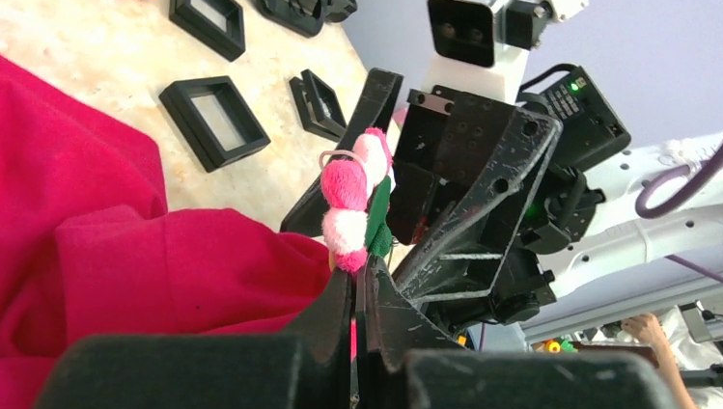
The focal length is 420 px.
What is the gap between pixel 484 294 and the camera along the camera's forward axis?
0.231 m

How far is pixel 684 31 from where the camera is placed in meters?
0.630

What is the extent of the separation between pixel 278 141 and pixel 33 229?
259 millimetres

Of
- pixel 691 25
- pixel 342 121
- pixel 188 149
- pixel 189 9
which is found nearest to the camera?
pixel 188 149

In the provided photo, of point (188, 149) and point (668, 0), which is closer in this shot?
point (188, 149)

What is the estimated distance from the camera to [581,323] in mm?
821

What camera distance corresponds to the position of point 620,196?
0.338 m

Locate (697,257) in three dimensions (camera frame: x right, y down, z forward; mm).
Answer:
(592, 93, 724)

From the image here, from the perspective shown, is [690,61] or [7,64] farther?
[690,61]

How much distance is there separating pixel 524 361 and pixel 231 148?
1.154 feet

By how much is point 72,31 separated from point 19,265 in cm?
17.8

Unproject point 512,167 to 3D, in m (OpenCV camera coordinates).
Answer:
(0.074, -0.018, 0.205)

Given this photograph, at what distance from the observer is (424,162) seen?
10.51 inches

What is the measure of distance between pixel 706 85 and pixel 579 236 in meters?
0.492

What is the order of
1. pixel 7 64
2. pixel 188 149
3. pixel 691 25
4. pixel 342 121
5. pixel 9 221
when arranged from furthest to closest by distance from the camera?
1. pixel 691 25
2. pixel 342 121
3. pixel 188 149
4. pixel 7 64
5. pixel 9 221

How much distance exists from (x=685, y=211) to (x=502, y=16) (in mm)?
329

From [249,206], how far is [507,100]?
21.6 cm

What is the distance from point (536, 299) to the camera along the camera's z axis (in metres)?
0.476

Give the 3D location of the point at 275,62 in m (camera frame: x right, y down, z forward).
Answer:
(-0.101, -0.167, 0.492)

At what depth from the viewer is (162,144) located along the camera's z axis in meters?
0.300

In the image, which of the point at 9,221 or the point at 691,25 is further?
the point at 691,25

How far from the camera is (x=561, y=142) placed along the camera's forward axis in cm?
28.4

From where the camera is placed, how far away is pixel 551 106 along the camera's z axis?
0.919 ft
